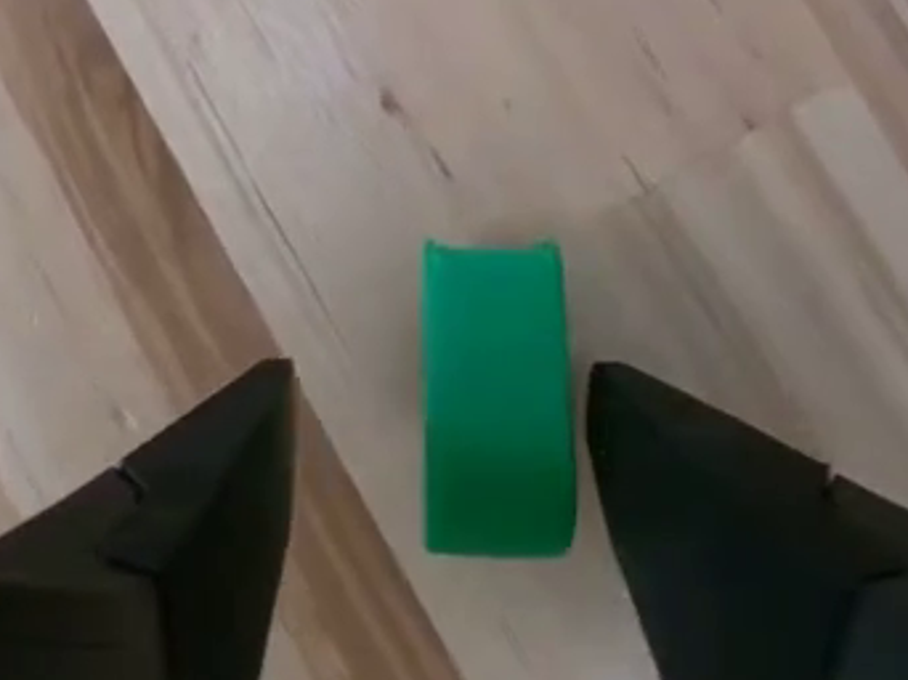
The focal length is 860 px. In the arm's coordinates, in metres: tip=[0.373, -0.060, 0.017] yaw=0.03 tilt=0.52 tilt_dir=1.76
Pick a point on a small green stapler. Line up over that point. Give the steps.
Small green stapler: at (497, 399)
Going straight down, the gripper lands at: (448, 417)
Gap right in the image ~ 0.005 m
Gap up in the image ~ 0.003 m
Image right, in the arm's axes = (cos(yaw), sin(yaw)) = (cos(0.03), sin(0.03)) = (1.000, 0.030)
Image up, in the arm's axes = (-sin(yaw), cos(yaw)) = (-0.030, 1.000)
Move = gap right * image right + gap up * image up = 0.005 * (1.000, 0.030) + 0.003 * (-0.030, 1.000) = (0.005, 0.003) m
New position = tip + move = (0.373, -0.060) + (0.005, 0.003) = (0.378, -0.057) m
Length of the move = sqrt(0.005**2 + 0.003**2) = 0.006 m
Lined up before the move (within 0.02 m)? 0.006 < 0.02, so yes
